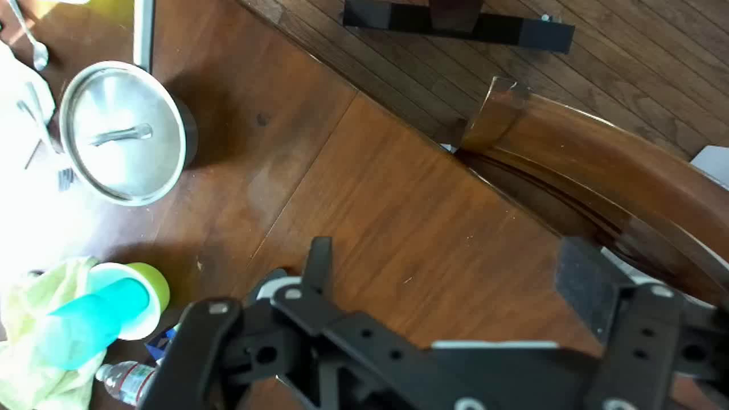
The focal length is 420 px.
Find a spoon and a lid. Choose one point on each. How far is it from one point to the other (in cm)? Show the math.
Spoon: pixel (39, 47), depth ≈ 65.5 cm
Lid: pixel (122, 130), depth ≈ 54.1 cm
Difference in the image plane ≈ 24.8 cm
Depth difference = 65.5 - 54.1 = 11.4 cm
Straight-line distance = sqrt(difference in the image plane^2 + depth difference^2) = sqrt(24.8^2 + 11.4^2) = 27.3 cm
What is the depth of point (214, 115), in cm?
63.5
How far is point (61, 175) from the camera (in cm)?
70.6
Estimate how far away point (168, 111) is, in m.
0.550
